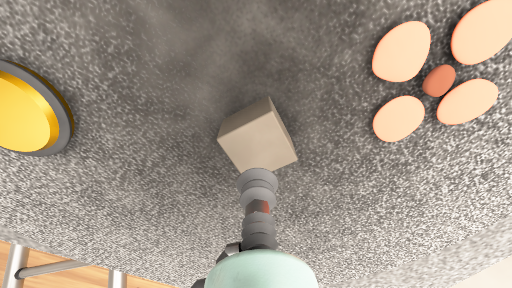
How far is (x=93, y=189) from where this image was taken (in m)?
0.28

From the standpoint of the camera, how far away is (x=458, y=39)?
0.19 meters

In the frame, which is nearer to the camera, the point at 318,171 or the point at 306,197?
the point at 318,171

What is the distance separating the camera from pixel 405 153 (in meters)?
0.26

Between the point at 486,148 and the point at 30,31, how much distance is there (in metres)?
0.52

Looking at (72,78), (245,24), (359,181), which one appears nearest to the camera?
(245,24)

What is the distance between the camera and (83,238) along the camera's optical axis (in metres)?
0.34

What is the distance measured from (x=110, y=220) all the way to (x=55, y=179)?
93 millimetres

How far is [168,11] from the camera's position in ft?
0.61

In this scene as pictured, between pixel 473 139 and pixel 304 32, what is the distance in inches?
9.91

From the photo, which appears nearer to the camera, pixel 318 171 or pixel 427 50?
pixel 427 50

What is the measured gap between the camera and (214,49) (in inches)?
7.89

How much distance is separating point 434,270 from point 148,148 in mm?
550

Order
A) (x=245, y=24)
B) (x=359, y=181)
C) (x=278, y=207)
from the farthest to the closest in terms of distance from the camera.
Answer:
(x=278, y=207), (x=359, y=181), (x=245, y=24)

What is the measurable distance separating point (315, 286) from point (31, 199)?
1.352 ft

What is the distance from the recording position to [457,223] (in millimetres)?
327

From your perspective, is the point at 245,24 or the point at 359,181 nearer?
the point at 245,24

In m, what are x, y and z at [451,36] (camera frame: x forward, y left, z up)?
(0.197, -0.189, 0.104)

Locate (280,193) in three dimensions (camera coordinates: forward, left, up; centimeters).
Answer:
(29.2, -3.5, -7.1)

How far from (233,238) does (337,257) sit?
19.3cm

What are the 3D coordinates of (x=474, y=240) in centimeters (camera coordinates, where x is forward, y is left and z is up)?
(34.9, -37.4, -16.5)

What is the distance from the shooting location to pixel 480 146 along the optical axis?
0.845 ft

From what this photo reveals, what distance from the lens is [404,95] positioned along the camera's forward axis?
225 millimetres
